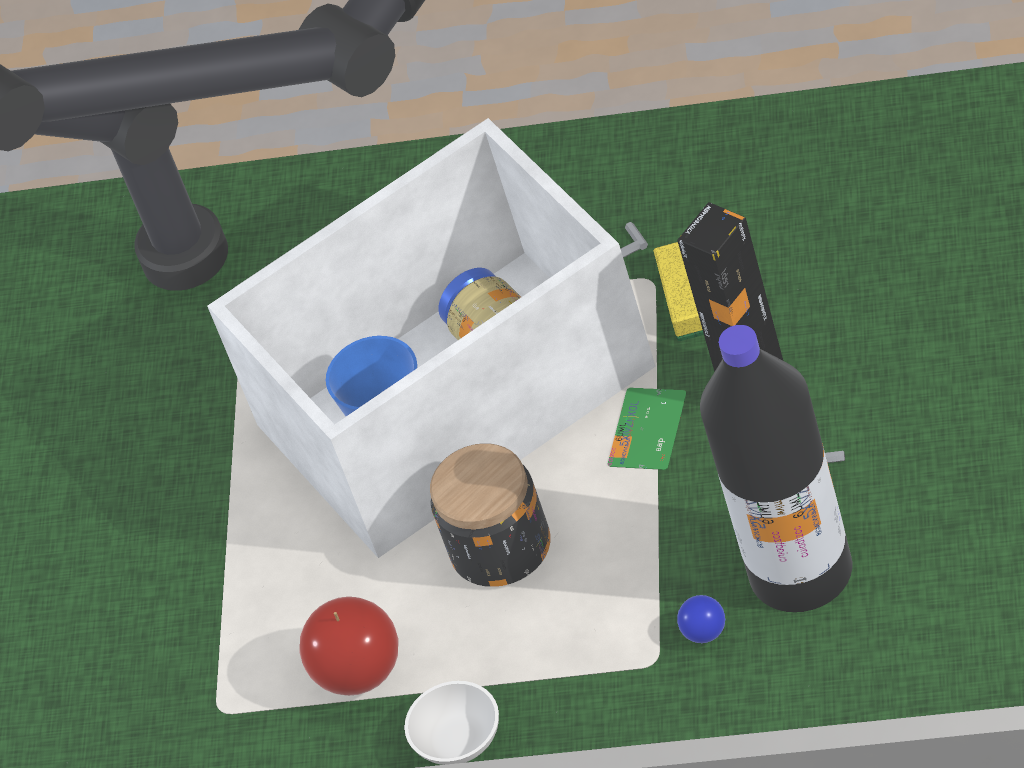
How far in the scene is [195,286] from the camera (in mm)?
3985

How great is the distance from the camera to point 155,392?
3.922 m

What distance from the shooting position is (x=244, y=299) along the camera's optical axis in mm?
3748

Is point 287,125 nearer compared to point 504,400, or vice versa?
point 504,400

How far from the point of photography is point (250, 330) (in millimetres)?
3776

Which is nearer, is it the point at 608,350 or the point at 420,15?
the point at 608,350

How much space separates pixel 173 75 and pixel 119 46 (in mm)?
1762

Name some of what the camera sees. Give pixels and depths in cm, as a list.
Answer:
- box (726,279): 362.2 cm
- bowl (452,722): 362.3 cm

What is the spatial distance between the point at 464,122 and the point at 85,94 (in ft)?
5.294

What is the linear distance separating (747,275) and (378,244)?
0.353 metres

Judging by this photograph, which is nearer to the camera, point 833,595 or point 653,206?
point 833,595

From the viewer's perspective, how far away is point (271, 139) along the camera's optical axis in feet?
17.673

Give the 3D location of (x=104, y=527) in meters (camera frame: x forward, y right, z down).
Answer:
(3.838, -0.359, 0.127)

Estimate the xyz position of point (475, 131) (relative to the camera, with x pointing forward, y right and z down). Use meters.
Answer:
(3.802, -0.032, -0.221)

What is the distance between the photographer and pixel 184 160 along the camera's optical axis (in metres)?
5.396

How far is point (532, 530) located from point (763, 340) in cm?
25.8

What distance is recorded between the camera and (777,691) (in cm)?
357.8

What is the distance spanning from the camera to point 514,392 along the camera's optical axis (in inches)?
146.64
